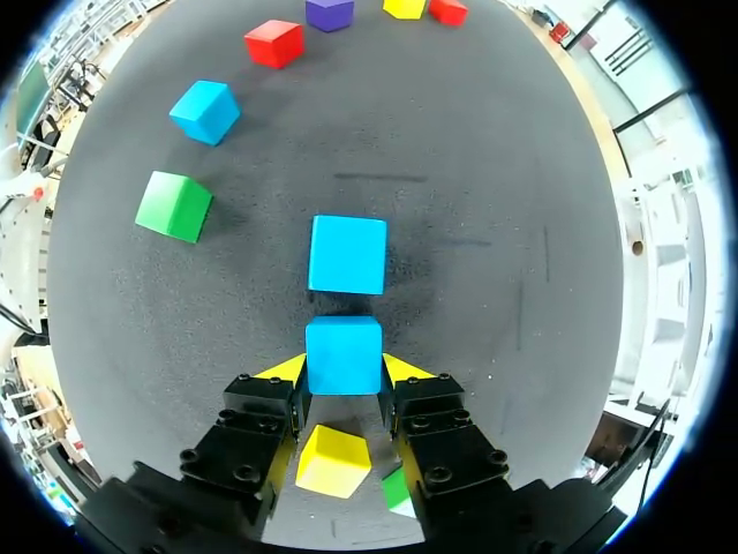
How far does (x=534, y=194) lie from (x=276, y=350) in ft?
0.655

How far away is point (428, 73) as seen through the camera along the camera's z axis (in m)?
0.137

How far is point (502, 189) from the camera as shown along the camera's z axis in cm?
13.4

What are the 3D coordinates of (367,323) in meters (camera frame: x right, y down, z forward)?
(0.005, 0.021, 0.092)

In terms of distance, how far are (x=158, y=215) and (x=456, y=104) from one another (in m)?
0.199

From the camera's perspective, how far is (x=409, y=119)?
0.132 metres

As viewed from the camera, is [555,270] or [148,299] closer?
[148,299]

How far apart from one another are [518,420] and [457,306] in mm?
116

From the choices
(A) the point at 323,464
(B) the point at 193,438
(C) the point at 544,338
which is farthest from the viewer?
(C) the point at 544,338

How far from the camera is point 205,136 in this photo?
112 mm

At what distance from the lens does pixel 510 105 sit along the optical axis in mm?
141

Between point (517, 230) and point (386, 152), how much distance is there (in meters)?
0.098

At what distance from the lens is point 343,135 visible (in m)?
0.128

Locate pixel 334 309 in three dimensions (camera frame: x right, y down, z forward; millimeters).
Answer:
(-9, 21, 123)

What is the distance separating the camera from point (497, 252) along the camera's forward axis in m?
0.131

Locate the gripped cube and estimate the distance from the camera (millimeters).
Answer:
(344, 357), 87 millimeters

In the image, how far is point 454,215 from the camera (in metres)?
0.130
